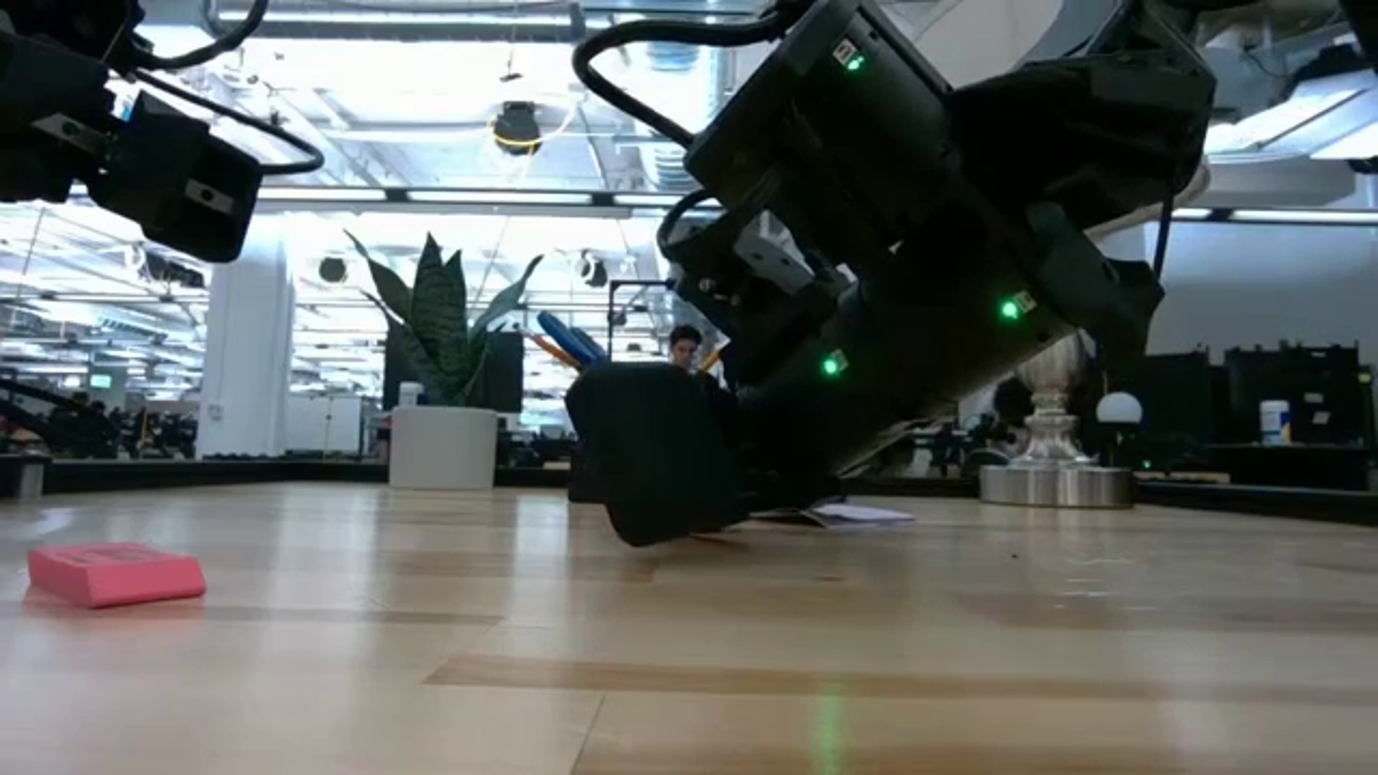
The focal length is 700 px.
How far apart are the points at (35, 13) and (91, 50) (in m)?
0.023
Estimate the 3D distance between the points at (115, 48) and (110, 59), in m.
0.010
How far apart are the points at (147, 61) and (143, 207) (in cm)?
9.3
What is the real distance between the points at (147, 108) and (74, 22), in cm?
5.4
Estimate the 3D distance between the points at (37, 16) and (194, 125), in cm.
10.7
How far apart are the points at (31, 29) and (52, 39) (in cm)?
0.8
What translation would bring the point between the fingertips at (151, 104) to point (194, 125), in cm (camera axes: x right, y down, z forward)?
0.6, 0.3, 1.5
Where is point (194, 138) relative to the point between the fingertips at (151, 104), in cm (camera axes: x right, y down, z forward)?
0.6, 0.8, 1.5
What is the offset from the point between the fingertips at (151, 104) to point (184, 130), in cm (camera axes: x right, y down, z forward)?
0.0, 0.4, 1.8
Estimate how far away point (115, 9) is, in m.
0.331
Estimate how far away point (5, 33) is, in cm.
25.9
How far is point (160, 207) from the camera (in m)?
0.335
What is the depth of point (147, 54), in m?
0.354
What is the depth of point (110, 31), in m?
0.333
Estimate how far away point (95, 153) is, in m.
0.323
